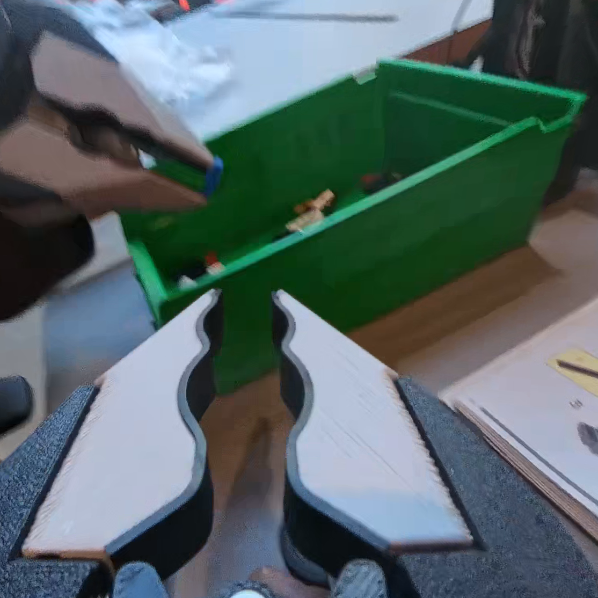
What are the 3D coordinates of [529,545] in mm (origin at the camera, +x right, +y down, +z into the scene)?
(33, 37, 65)

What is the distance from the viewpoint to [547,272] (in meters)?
0.33

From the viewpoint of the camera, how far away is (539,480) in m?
0.21

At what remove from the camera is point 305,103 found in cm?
41.3

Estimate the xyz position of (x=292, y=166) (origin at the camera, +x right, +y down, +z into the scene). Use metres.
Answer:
(-0.011, -0.123, 0.430)

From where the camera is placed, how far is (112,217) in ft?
2.04

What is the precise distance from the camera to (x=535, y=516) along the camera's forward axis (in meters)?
0.07

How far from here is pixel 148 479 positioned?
0.222ft

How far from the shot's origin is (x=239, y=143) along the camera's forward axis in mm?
399

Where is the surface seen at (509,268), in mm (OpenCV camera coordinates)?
(150, -19, 341)

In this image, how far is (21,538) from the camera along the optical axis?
56 millimetres

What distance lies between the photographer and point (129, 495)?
6.5 centimetres
